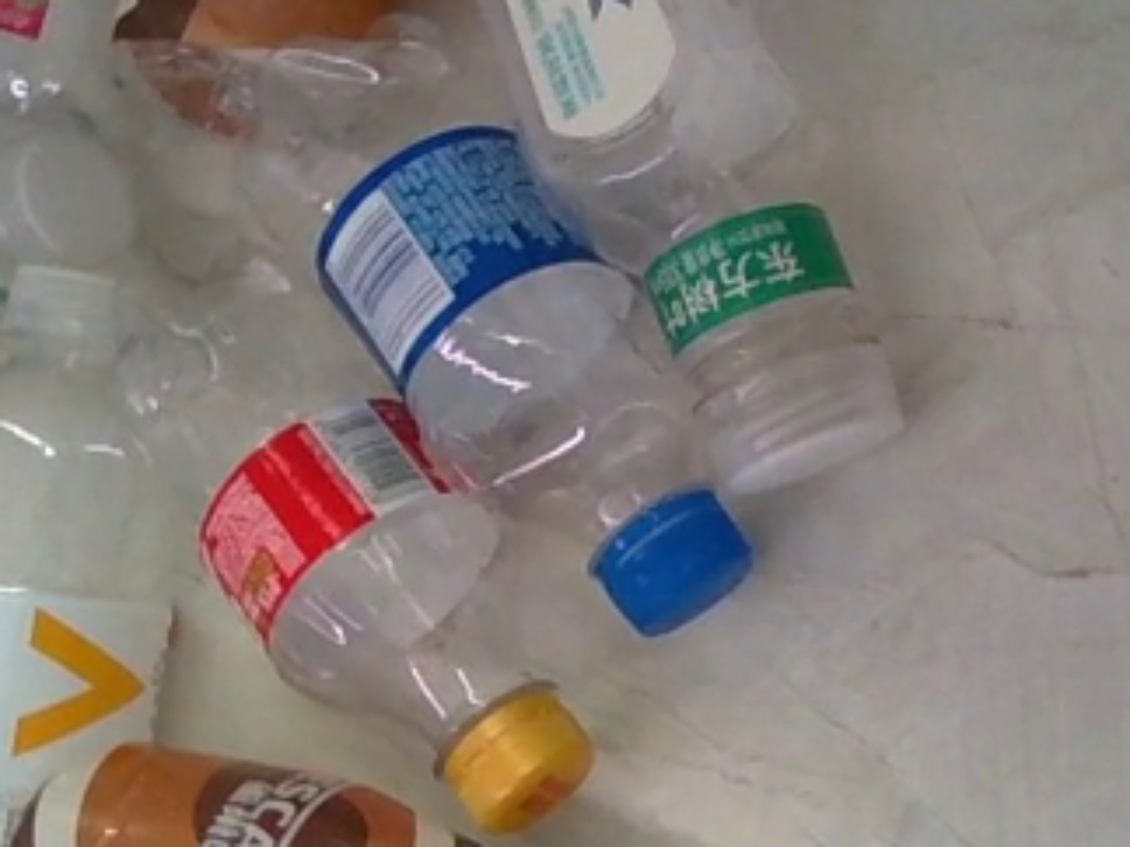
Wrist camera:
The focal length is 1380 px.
With a single light equally far from each, which of the blue-capped bottle near (x=491, y=309) or the yellow cap near (x=523, y=761) would shade a bigger patch of the surface behind it? -> the blue-capped bottle
Suppose a drawer is sized exactly for the yellow cap near (x=523, y=761). Could the blue-capped bottle near (x=491, y=309) go in it? -> no
